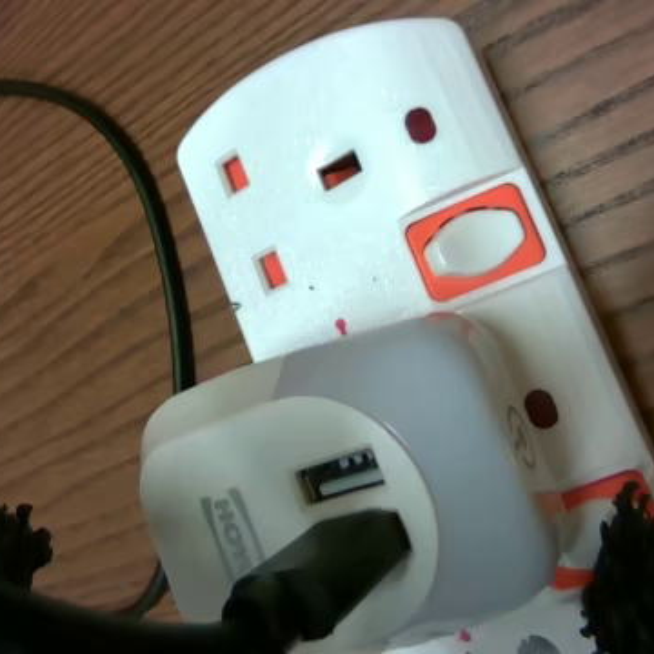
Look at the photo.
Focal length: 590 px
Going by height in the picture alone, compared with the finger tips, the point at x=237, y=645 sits lower.
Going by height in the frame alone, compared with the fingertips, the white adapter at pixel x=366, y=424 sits higher.
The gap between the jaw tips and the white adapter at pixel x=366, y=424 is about 27mm.
